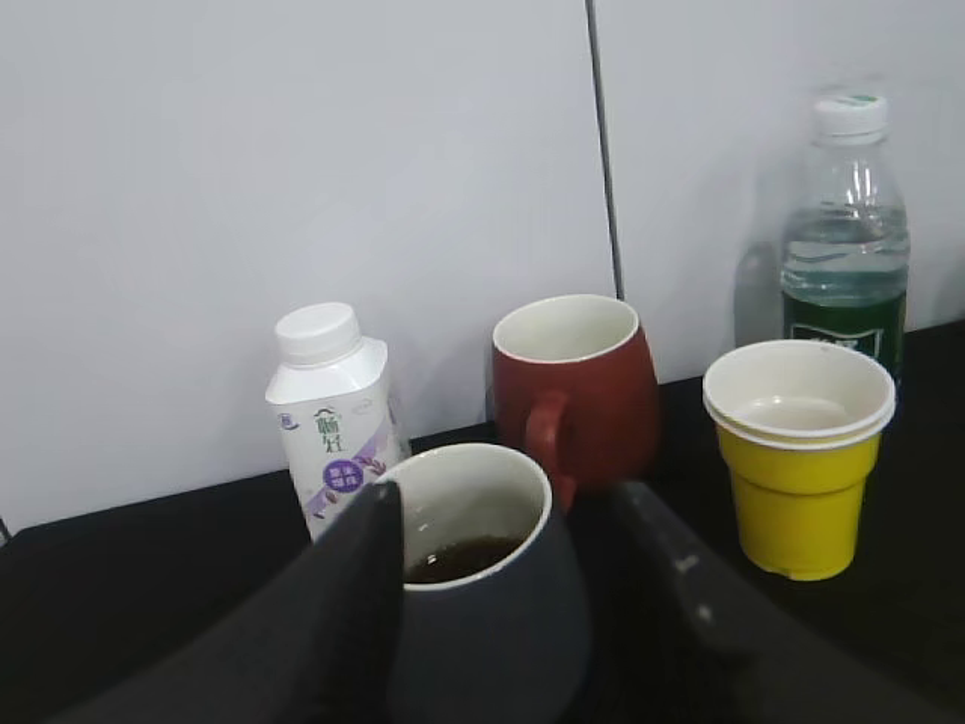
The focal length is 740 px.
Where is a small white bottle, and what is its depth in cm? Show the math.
Position in the image: (333, 415)
Edges: (279, 433), (391, 397)
Span in pixels = √((391 − 279)² + (433 − 397)²) = 118 px
True span ≈ 5.5 cm
Distance = focal length × true span ÷ span in pixels = 740 × 5.5 ÷ 118 = 34.5 cm
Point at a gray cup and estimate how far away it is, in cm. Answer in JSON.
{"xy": [490, 641], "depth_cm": 24.4}
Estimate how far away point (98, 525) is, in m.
0.44
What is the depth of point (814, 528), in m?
0.30
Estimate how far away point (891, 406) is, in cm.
27.7
